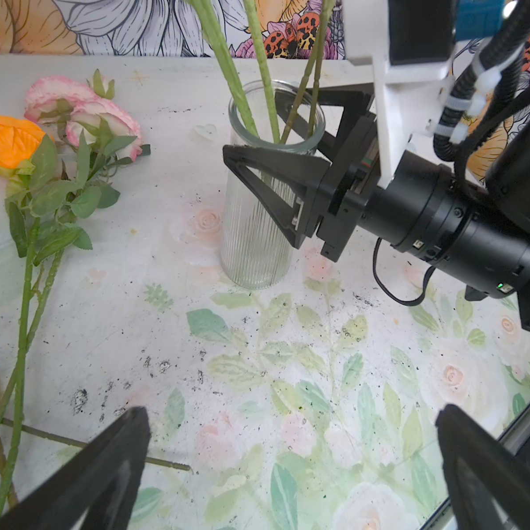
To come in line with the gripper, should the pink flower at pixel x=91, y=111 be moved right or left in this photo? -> right
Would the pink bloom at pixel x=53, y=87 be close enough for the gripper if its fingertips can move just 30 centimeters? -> nope
